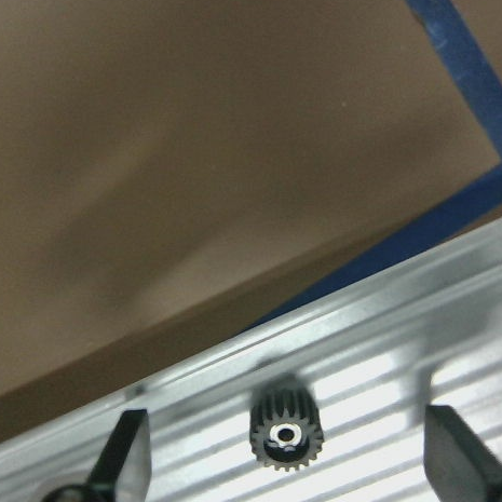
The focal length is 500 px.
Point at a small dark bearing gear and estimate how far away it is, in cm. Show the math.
Position in the image: (286, 437)
Edges: (251, 433), (318, 419)
Apparent size = √((318 − 251)² + (433 − 419)²) = 68 px
Actual size ≈ 2.0 cm
Depth = focal length × actual size / apparent size = 500 × 2.0 / 68 = 14.7 cm
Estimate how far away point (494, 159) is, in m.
0.140
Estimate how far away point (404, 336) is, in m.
0.150
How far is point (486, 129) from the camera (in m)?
0.138
